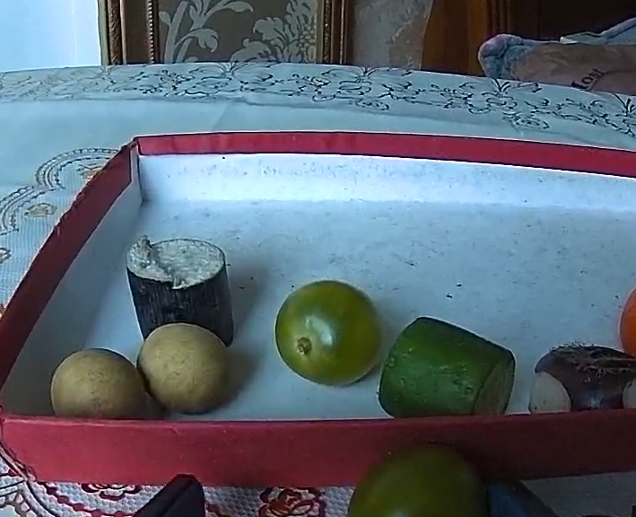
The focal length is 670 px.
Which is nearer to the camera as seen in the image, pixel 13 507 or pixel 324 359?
pixel 13 507

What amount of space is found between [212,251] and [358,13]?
3.306 feet

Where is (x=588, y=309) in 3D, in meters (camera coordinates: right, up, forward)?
(0.110, -0.019, 0.258)

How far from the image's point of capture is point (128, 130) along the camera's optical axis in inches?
17.27

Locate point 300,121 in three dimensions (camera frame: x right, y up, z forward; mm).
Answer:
(-12, 93, 451)

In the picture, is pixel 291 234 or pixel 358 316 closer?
pixel 358 316

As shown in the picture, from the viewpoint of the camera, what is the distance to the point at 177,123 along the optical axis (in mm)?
444

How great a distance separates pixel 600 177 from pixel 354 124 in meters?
0.18

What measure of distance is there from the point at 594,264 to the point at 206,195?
18.8cm

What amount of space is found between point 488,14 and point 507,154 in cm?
90.9

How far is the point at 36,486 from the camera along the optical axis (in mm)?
174

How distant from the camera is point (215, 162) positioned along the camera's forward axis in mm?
324

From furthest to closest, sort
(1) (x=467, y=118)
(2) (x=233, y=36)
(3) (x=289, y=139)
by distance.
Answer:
(2) (x=233, y=36) > (1) (x=467, y=118) > (3) (x=289, y=139)

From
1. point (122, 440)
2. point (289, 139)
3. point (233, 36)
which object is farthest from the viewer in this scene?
point (233, 36)

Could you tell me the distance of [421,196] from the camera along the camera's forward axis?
13.14 inches

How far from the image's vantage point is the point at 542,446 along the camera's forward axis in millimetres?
165

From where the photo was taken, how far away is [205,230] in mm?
306

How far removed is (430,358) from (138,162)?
0.640 feet

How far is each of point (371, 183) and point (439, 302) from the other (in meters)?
0.09

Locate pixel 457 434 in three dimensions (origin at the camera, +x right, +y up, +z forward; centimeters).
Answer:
(3.4, -4.3, 16.0)

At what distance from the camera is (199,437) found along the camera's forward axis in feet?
0.51

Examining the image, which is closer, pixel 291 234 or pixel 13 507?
pixel 13 507

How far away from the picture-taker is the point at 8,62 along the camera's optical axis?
31.85 inches
